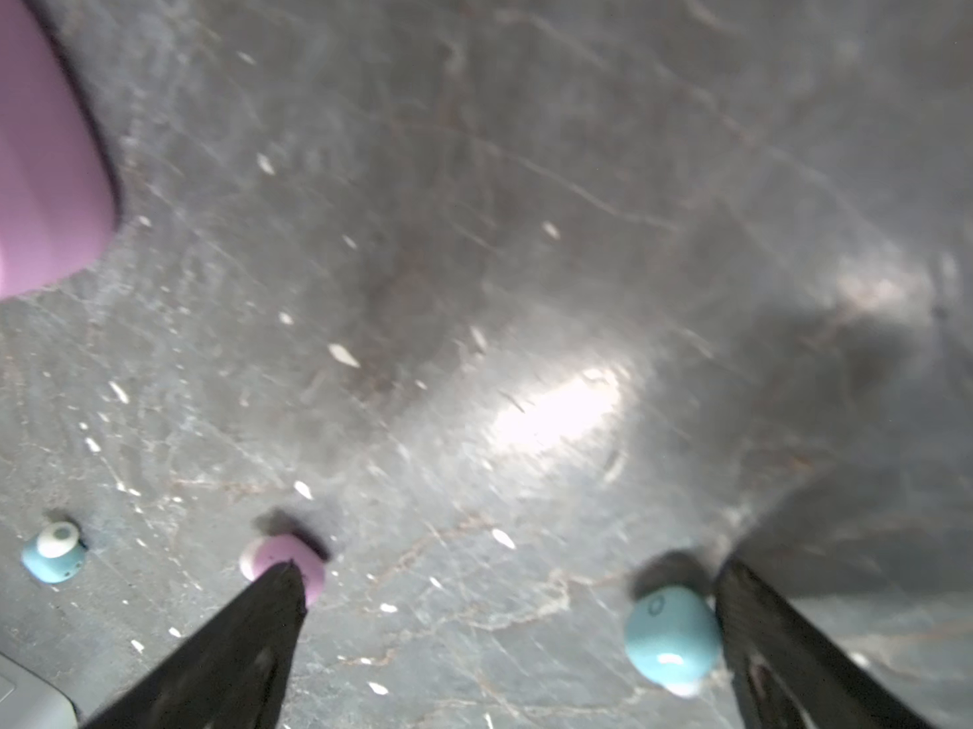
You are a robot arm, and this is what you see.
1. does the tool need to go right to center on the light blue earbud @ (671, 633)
Yes.
